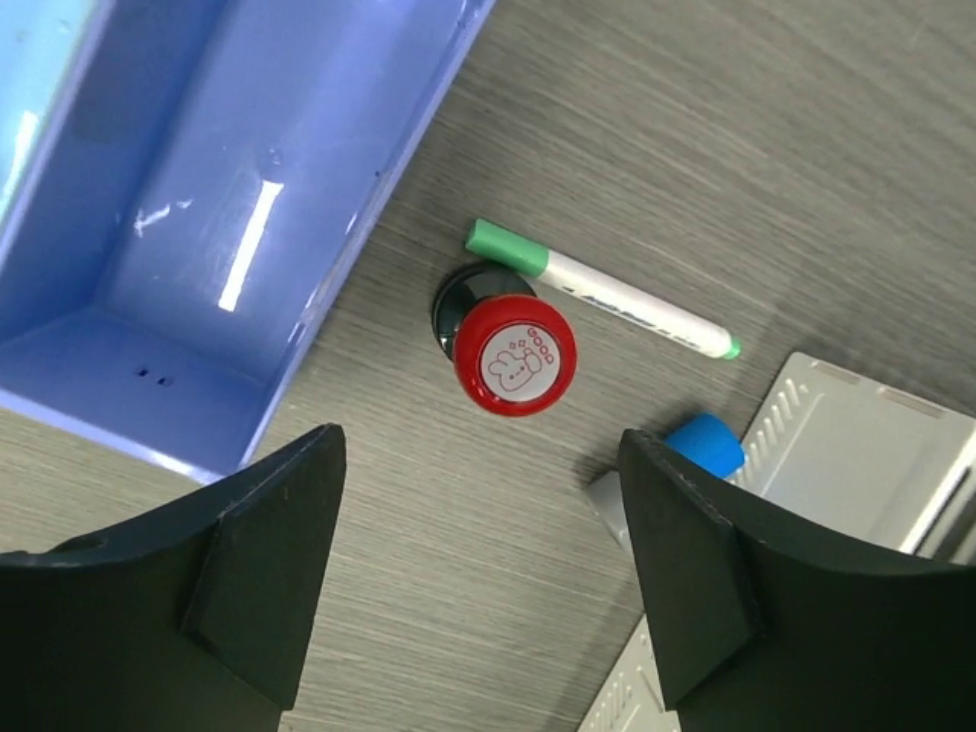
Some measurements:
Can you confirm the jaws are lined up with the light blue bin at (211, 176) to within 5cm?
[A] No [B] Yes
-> A
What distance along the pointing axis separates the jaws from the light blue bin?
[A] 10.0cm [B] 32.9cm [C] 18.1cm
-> A
